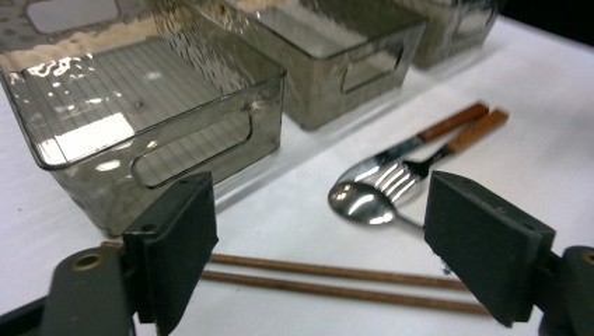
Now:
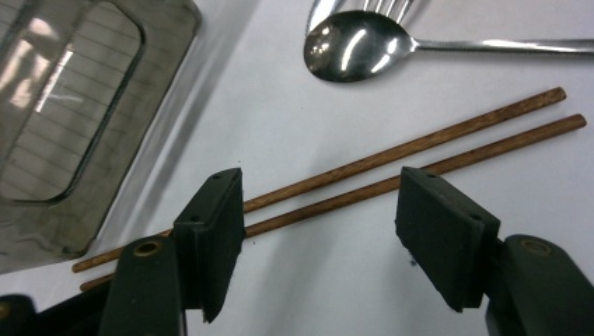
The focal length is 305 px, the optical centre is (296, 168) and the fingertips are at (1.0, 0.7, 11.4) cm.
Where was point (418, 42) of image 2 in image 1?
[401, 216]
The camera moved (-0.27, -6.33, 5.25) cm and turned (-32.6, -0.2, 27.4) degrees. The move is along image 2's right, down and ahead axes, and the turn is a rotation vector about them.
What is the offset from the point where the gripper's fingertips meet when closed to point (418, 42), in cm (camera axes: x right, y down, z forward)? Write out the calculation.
Match in image 1: (401, 216)
Lens distortion: small
With the camera's turn undone = (401, 216) rotated by (32.6, 0.2, -27.4) degrees = (382, -23)
Parallax in y = -23 - 42 = -65 px
Pixels from centre = -23 - 168 = -191 px
Depth = (focal length · move down - pixels from centre · move ahead) / parallax = (305 · (-6.33) - (-191) · 5.25) / (-65) = (-1930.65 - (-1002.75)) / (-65) = -927.9 / (-65) = 14.3 cm
Right of the camera = (x - centre x) · depth / focal length = (418 - 296) · 14.3 / 305 = 5.7 cm
Down from the camera = (y - centre y) · depth / focal length = (42 - 168) · 14.3 / 305 = -5.9 cm
Offset = (right, down, depth) - fingertips = (5.7, -5.9, 14.3) - (1.0, 0.7, 11.4) = (4.7, -6.6, 2.9) cm
Between the fingers? no
